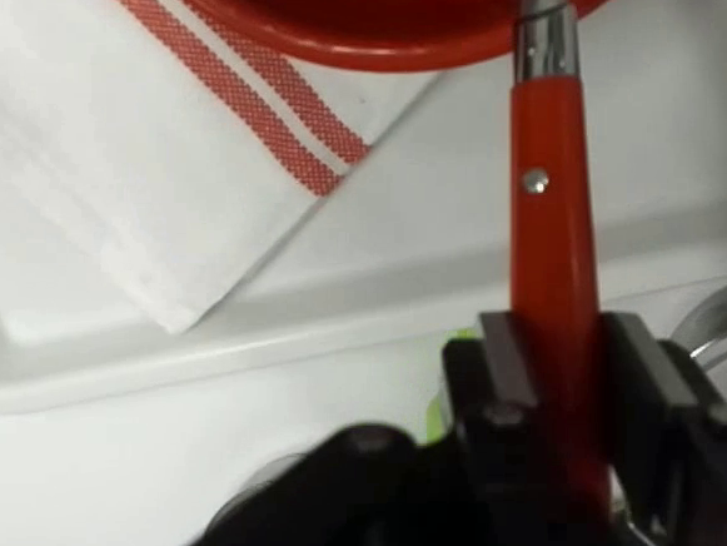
Can you see whether the spoon at (546, 185) or the red bowl at (350, 11) is farther from the camera? Reply in plain English.
That's the red bowl.

In terms of depth, which comes first from the camera: the spot at pixel (169, 545) or the spot at pixel (542, 484)? Reply in plain English.
The spot at pixel (542, 484) is closest.

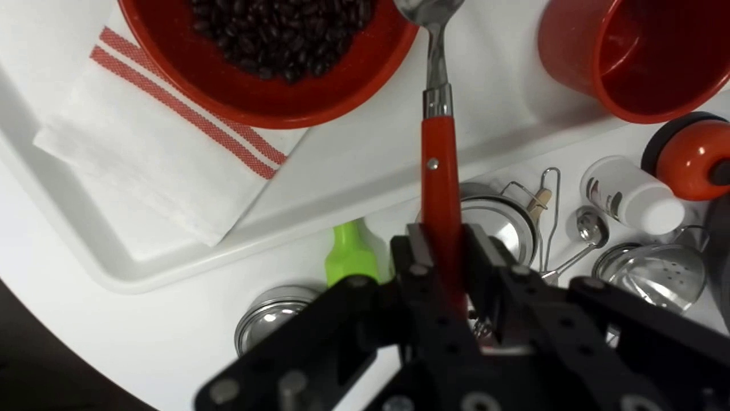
Can you see whether the white tray at (188, 268) or the red mug cup at (567, 52) is farther from the camera? Reply in plain English.
That's the white tray.

In terms of depth, which comes first from the camera: the striped cloth at (165, 148) or the spoon at (438, 154)? Reply in plain English.
The spoon is closest.

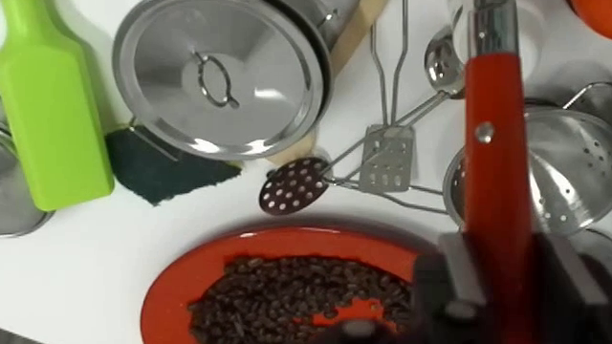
Can you see whether the spot at pixel (393, 228) or the green bottle at (51, 107) is farther from the camera? Reply in plain English.
That's the spot at pixel (393, 228).

In terms of depth, which comes first from the camera: the spot at pixel (246, 170) or the spoon at (498, 145)? Reply in plain English.
The spoon at (498, 145) is closest.

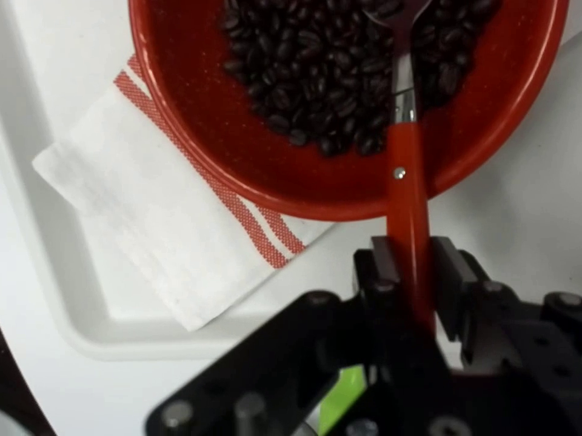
Can you see whether the spoon at (408, 164) or the dark beans at (314, 91) is farther from the camera? Reply in plain English.
That's the dark beans.

In terms of depth, which comes first from the camera: the white tray at (581, 206) or the spot at pixel (507, 48)? Reply in plain English.
The spot at pixel (507, 48) is closest.

